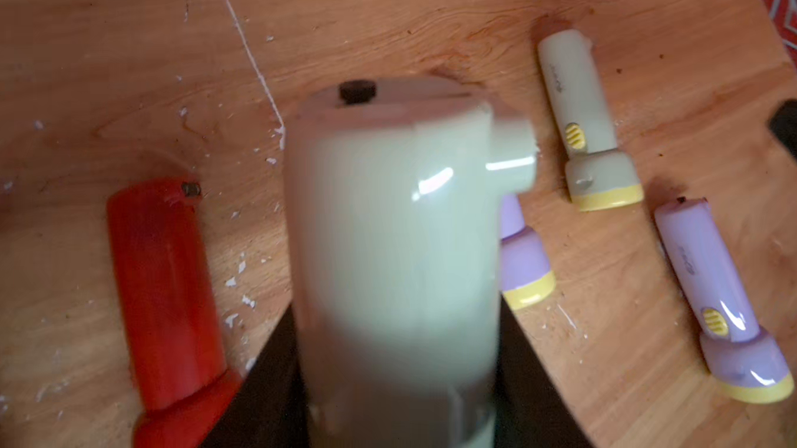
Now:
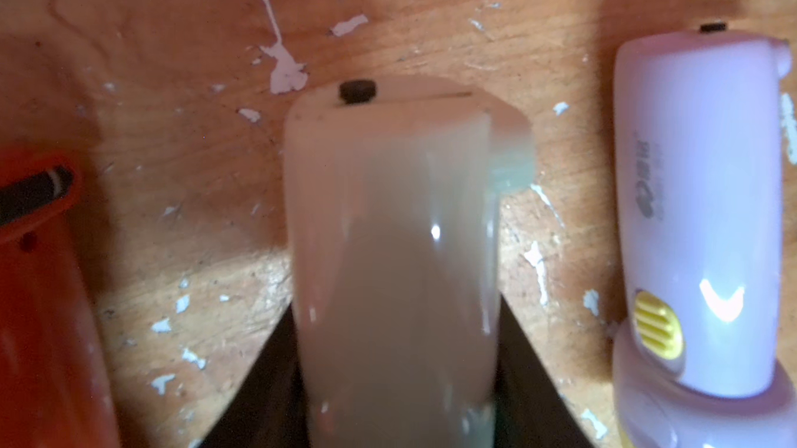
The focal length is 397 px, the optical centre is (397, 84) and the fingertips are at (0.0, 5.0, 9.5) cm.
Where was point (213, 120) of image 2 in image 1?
[254, 165]
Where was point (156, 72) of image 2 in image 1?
[228, 146]
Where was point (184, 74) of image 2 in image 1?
[241, 145]
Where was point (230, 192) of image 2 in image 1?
[264, 200]
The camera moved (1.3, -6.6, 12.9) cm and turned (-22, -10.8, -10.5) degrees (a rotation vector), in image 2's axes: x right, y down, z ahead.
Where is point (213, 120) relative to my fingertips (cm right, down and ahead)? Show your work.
Match in image 1: (254, 165)
Lens distortion: small
Corrected for the turn = (254, 165) rotated by (22, 10.8, 10.5) degrees = (336, -9)
Shift in y = -9 - 120 = -129 px
Pixels from centre = -9 - 84 = -93 px
Depth = (focal length · move down - pixels from centre · move ahead) / shift = (397 · (-6.6) - (-93) · 12.9) / (-129) = (-2620.2 - (-1199.7)) / (-129) = -1420.5 / (-129) = 11.0 cm
Right of the camera = (x - centre x) · depth / focal length = (213 - 397) · 11.0 / 397 = -5.1 cm
Down from the camera = (y - centre y) · depth / focal length = (120 - 84) · 11.0 / 397 = 1.0 cm
Offset = (right, down, depth) - fingertips = (-5.1, 1.0, 11.0) - (0.0, 5.0, 9.5) = (-5.1, -4.0, 1.5) cm
Would closing now pinch that exact spot? no
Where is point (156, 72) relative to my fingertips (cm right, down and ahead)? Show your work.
Match in image 1: (228, 146)
Lens distortion: small
Corrected for the turn = (228, 146) rotated by (22, 10.8, 10.5) degrees = (314, -32)
Shift in x = 314 - 156 = 158 px
Pixels from centre = 314 - 397 = -83 px
Depth = (focal length · move right - pixels from centre · move ahead) / shift = (397 · 1.3 - (-83) · 12.9) / 158 = (516.1 - (-1070.7)) / 158 = 1586.8 / 158 = 10.0 cm
Right of the camera = (x - centre x) · depth / focal length = (156 - 397) · 10.0 / 397 = -6.1 cm
Down from the camera = (y - centre y) · depth / focal length = (72 - 84) · 10.0 / 397 = -0.3 cm
Offset = (right, down, depth) - fingertips = (-6.1, -0.3, 10.0) - (0.0, 5.0, 9.5) = (-6.1, -5.3, 0.5) cm
Would closing now pinch that exact spot? no
